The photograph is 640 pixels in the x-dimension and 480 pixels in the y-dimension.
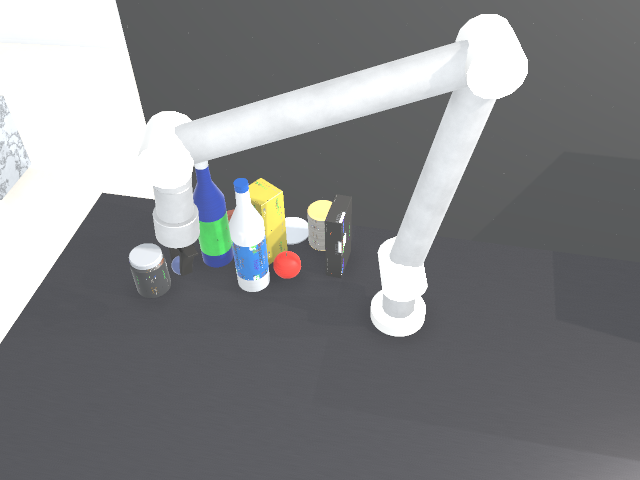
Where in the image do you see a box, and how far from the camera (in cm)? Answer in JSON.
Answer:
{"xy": [338, 235], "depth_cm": 146.8}

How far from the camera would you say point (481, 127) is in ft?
3.594

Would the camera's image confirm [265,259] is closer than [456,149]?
No

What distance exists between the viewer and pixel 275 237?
5.134ft

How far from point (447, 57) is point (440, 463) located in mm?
733

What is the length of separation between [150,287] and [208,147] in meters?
0.521

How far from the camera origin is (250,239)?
1422 millimetres

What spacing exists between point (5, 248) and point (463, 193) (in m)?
1.988

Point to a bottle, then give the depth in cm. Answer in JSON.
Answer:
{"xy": [212, 219], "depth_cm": 149.1}

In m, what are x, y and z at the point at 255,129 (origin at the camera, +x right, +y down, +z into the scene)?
(-0.105, -0.181, 1.077)

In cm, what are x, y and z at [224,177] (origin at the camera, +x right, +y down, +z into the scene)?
(-30.9, -20.2, 213.3)

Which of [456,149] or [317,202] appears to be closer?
[456,149]

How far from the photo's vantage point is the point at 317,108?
1.054 meters

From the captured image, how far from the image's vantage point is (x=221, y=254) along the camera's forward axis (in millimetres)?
1574

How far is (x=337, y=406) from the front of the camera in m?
1.323

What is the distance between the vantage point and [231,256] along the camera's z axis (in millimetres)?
1609

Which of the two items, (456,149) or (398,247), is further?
(398,247)

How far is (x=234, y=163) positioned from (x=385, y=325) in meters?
0.885

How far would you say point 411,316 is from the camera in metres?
1.437
